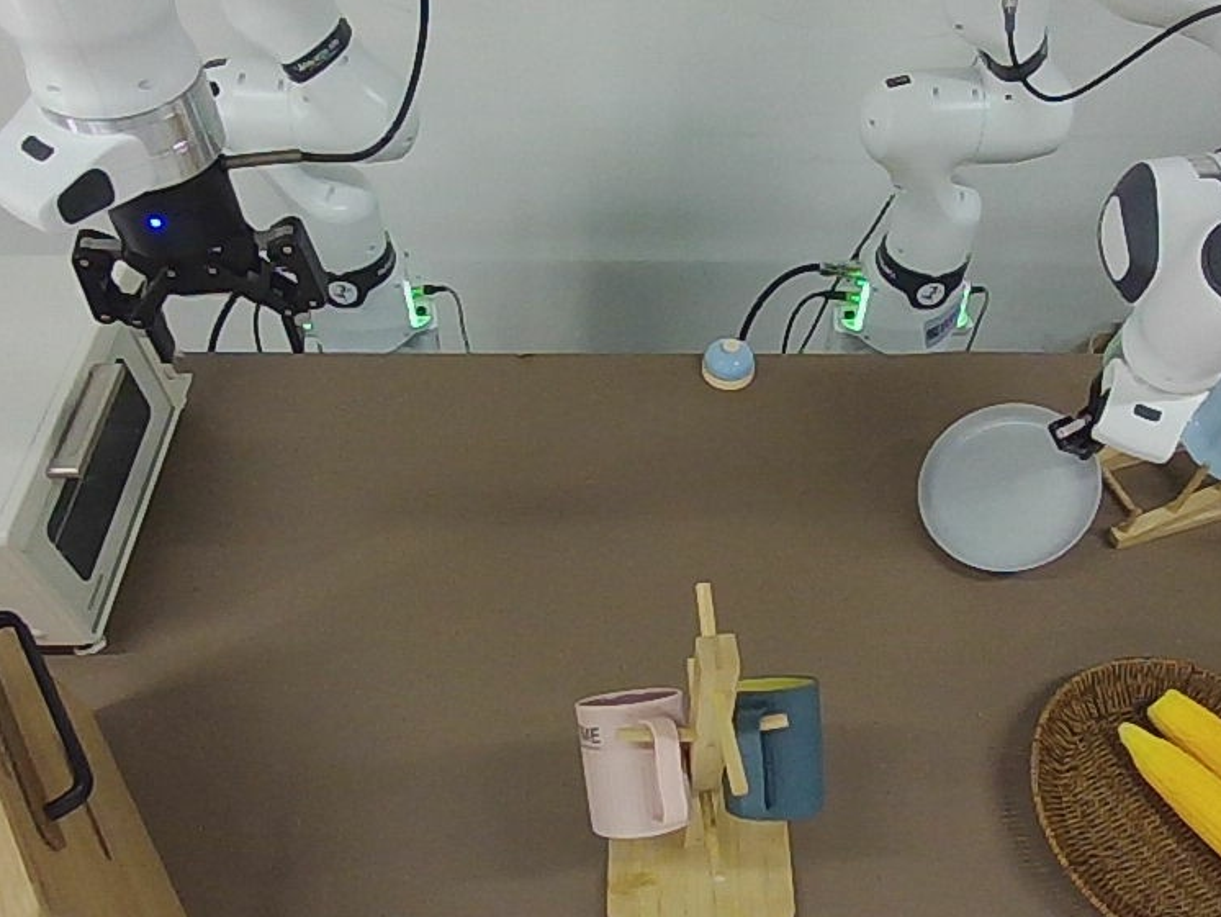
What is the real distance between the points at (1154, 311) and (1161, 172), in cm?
10.8
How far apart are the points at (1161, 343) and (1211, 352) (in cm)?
3.7
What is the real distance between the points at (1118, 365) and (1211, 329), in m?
0.11
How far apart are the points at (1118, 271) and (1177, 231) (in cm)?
6.0
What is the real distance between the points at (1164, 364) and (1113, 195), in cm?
14.3
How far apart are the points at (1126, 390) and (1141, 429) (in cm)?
3.5
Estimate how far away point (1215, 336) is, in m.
0.74
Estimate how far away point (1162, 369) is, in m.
0.81
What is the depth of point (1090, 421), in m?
0.94
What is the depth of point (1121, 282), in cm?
80.9
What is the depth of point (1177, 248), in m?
0.75
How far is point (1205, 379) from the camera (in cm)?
80.9
